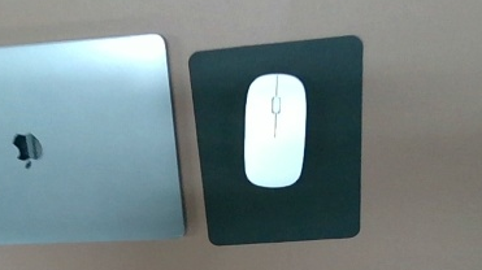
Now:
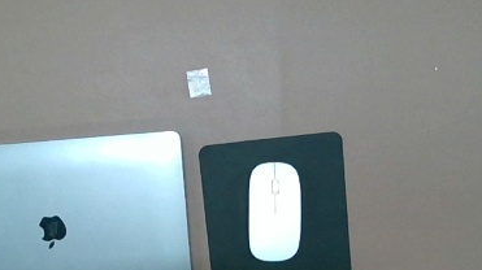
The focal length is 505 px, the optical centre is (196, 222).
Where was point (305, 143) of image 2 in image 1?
[317, 49]
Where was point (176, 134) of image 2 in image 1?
[160, 38]
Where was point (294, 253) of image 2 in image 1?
[295, 180]
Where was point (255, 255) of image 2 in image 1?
[251, 180]
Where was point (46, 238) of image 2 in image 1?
[21, 157]
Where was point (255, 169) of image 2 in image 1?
[254, 82]
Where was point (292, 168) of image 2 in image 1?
[299, 81]
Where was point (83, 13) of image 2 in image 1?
out of view
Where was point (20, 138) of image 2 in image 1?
out of view
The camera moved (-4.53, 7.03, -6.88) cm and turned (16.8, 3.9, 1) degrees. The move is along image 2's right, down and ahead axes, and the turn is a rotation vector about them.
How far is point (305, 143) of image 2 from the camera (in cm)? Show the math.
Match in image 1: (317, 49)
Lens distortion: small
With the camera's turn undone = (317, 49) rotated by (-16.8, -3.9, -1) degrees = (274, 203)
Shift in y = 203 - 143 = 60 px
Pixels from centre = 203 - 222 = -19 px
Depth = (focal length * move down - pixels from centre * move ahead) / shift = (505 * 7.03 - (-19) * (-6.88)) / 60 = (3550.15 - 130.72) / 60 = 3419.43 / 60 = 57.0 cm
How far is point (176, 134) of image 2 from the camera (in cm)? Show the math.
Match in image 1: (160, 38)
Lens distortion: small
With the camera's turn undone = (160, 38) rotated by (-16.8, -3.9, -1) degrees = (126, 194)
Shift in y = 194 - 134 = 60 px
Pixels from centre = 194 - 222 = -28 px
Depth = (focal length * move down - pixels from centre * move ahead) / shift = (505 * 7.03 - (-28) * (-6.88)) / 60 = (3550.15 - 192.64) / 60 = 3357.51 / 60 = 56.0 cm
